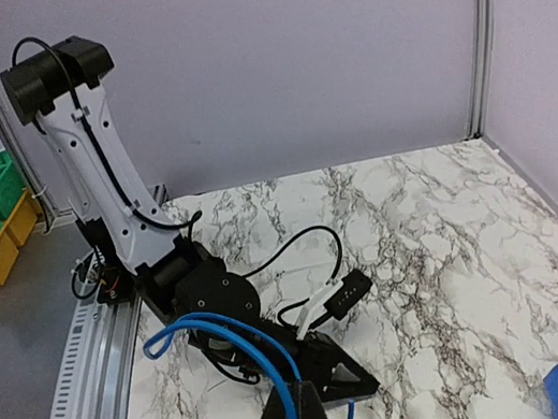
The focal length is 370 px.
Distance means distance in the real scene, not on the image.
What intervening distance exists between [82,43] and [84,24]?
364 millimetres

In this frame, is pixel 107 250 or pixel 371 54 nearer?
pixel 107 250

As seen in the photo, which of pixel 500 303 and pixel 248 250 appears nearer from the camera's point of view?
pixel 500 303

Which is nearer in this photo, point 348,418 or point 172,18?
point 348,418

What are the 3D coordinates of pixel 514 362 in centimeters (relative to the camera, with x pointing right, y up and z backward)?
(27.7, -18.1, -35.1)

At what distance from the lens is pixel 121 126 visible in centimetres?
69.2

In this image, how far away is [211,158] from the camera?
767mm

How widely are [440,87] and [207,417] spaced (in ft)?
2.447

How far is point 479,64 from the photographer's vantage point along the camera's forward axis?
0.676 metres

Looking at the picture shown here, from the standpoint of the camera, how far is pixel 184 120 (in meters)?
0.707

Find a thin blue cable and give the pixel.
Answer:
(250, 350)

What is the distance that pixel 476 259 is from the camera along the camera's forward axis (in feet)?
1.584

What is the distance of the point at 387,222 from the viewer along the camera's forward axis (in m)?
0.577

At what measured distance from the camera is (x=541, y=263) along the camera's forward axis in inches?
17.60

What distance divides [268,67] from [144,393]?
57.9 cm

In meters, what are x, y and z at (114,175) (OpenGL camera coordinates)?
(-0.145, 0.030, -0.304)

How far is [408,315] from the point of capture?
0.440m

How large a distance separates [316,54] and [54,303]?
66.0 centimetres
